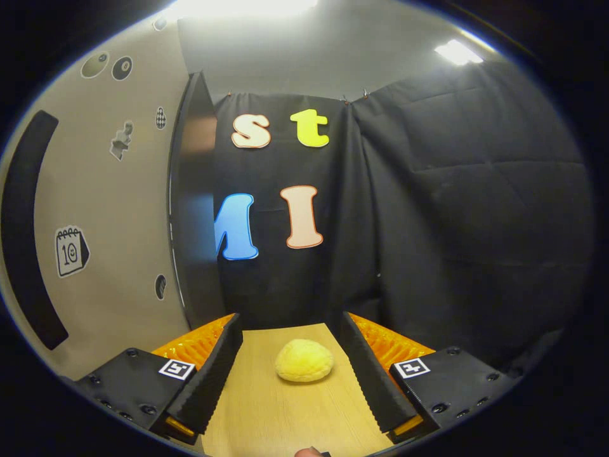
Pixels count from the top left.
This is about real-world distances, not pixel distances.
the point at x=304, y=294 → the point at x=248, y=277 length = 26.4 centimeters
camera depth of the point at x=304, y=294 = 86.2 centimeters
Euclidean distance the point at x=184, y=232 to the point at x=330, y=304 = 75.7 centimeters
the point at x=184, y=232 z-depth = 35.7 centimeters
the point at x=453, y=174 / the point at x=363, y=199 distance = 44.4 centimeters
